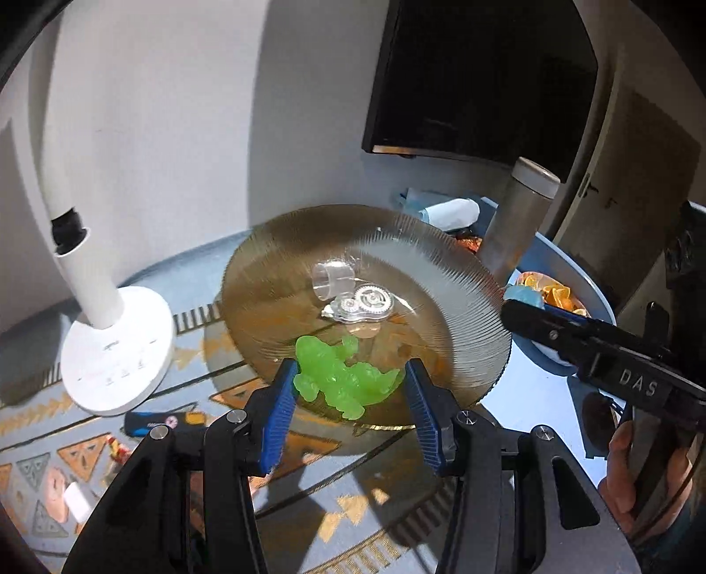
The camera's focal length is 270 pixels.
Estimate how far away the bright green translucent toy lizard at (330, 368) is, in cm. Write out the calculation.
Real size: about 4.5 cm
Endpoints: (296, 343), (377, 402)
Size in the image = sqrt((377 - 296)^2 + (402 - 343)^2) = 100 px
Depth = focal length * real size / size in the image = 270 * 4.5 / 100 = 12.2 cm
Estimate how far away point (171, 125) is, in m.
0.191
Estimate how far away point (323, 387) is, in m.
0.109
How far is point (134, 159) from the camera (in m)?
0.187
